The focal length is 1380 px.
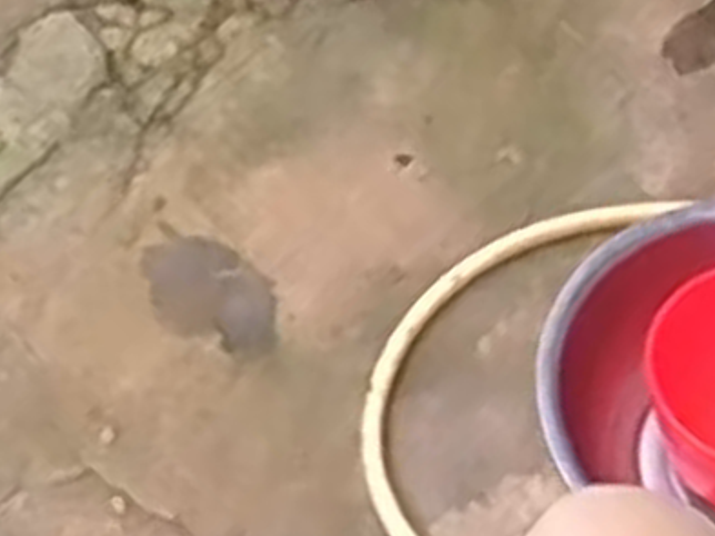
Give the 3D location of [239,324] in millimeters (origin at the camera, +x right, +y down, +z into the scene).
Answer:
(-102, 49, 1242)

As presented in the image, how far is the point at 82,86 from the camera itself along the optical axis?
1.418 metres

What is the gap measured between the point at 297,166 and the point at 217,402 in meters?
0.262

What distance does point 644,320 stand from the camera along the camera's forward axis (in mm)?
1137

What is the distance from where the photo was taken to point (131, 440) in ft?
3.884

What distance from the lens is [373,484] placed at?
3.677ft

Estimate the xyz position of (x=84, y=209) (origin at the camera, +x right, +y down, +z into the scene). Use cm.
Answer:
(-24.9, -5.5, 132.2)

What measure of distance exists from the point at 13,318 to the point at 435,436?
386 millimetres

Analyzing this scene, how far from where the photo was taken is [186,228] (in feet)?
4.271

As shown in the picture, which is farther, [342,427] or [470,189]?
[470,189]

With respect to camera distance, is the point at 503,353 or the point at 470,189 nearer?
the point at 503,353

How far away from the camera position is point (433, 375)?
1172 mm

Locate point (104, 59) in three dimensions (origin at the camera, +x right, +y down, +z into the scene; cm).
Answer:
(-25.4, -21.3, 143.9)

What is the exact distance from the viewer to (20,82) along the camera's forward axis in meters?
1.418

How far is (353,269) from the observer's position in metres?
1.266

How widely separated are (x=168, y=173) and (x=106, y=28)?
8.69 inches

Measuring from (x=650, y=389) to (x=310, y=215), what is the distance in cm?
38.6

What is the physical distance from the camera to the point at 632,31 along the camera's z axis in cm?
141.8

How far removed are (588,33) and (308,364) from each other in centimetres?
48.3

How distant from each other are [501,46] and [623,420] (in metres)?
0.451
